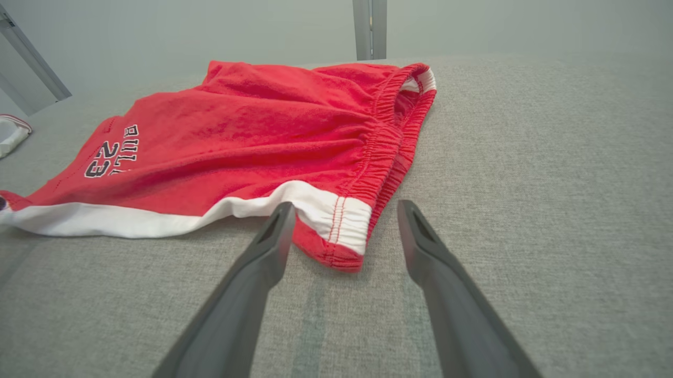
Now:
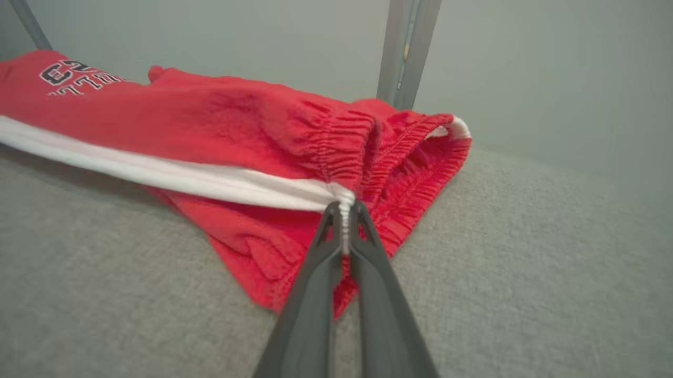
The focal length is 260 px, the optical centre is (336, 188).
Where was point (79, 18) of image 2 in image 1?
[104, 55]
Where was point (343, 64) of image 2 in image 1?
[332, 34]
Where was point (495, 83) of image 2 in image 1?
[447, 18]
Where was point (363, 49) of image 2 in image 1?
[345, 18]
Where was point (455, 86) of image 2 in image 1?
[420, 28]
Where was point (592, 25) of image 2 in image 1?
out of view
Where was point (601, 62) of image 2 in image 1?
out of view
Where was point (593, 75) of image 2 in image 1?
out of view
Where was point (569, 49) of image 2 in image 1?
out of view
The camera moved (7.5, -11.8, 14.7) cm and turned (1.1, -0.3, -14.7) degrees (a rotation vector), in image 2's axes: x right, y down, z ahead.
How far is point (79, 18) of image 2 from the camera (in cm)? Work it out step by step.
In image 1: (104, 55)
Lens distortion: too large to triangulate
Depth by eye ≈ 59.7 cm
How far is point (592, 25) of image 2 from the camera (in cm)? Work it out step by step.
In image 1: out of view, so can't triangulate
Depth by eye ≈ 33.6 cm
